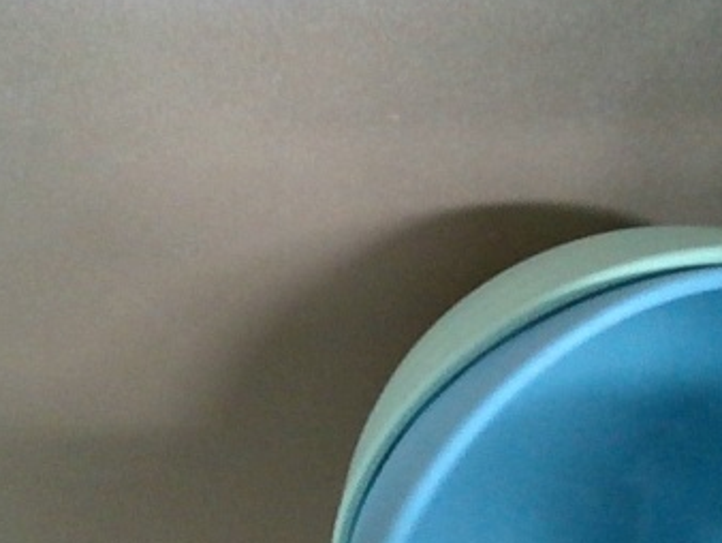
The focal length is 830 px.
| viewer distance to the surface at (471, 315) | 15.6 cm |
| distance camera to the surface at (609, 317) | 12.9 cm |
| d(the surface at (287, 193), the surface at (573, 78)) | 6.3 cm |
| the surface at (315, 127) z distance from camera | 16.9 cm |
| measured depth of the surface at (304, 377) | 19.1 cm |
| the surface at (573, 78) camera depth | 17.2 cm |
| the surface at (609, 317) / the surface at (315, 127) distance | 7.2 cm |
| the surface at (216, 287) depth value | 18.0 cm |
